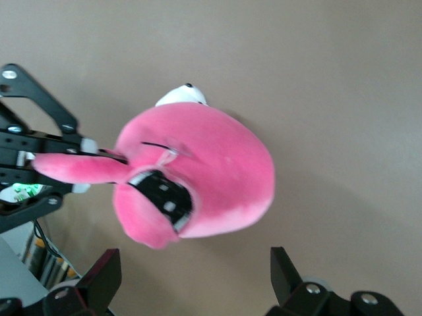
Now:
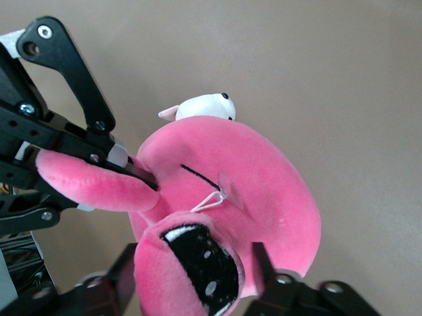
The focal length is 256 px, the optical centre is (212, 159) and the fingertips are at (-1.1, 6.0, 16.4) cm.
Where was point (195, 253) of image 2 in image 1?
[153, 187]
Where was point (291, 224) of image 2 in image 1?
[238, 161]
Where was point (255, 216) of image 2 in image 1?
[204, 160]
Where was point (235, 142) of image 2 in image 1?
[180, 115]
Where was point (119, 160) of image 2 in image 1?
[90, 149]
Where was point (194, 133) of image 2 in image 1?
[149, 118]
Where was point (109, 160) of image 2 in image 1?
[83, 151]
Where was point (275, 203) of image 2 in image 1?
[218, 147]
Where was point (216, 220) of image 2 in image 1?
[172, 169]
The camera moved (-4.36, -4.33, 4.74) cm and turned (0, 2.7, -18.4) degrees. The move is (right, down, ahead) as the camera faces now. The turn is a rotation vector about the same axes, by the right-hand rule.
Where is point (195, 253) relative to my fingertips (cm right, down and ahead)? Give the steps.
In image 1: (153, 187)
Lens distortion: small
With the camera's turn undone = (153, 187) rotated by (0, -2.7, 18.4) degrees = (134, 165)
Disparity in y = 165 − 253 = -88 px
Pixels from centre = 165 − 159 = 6 px
Depth = (focal length × move down − pixels from centre × move ahead) ÷ disparity = (256 × (-4.33) − 6 × 4.74) ÷ (-88) = (-1108.48 − 28.44) ÷ (-88) = -1136.92 ÷ (-88) = 12.9 cm
Right of the camera = (x − centre x) × depth ÷ focal length = (195 − 212) × 12.9 ÷ 256 = -0.9 cm
Down from the camera = (y − centre y) × depth ÷ focal length = (253 − 159) × 12.9 ÷ 256 = 4.7 cm
Offset = (right, down, depth) − fingertips = (-0.9, 4.7, 12.9) − (-1.1, 6.0, 16.4) = (0.2, -1.3, -3.5) cm
Between the fingers? maybe
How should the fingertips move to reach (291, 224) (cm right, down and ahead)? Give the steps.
In image 1: (238, 161)
Lens distortion: small
With the camera's turn undone = (238, 161) rotated by (0, -2.7, 18.4) degrees = (224, 167)
Disparity in x = 224 − 291 = -67 px
Pixels from centre = 224 − 212 = 12 px
Depth = (focal length × move right − pixels from centre × move ahead) ÷ disparity = (256 × (-4.36) − 12 × 4.74) ÷ (-67) = (-1116.16 − 56.88) ÷ (-67) = -1173.04 ÷ (-67) = 17.5 cm
Right of the camera = (x − centre x) × depth ÷ focal length = (291 − 212) × 17.5 ÷ 256 = 5.4 cm
Down from the camera = (y − centre y) × depth ÷ focal length = (224 − 159) × 17.5 ÷ 256 = 4.4 cm
Offset = (right, down, depth) − fingertips = (5.4, 4.4, 17.5) − (-1.1, 6.0, 16.4) = (6.5, -1.6, 1.1) cm
Between the fingers? no
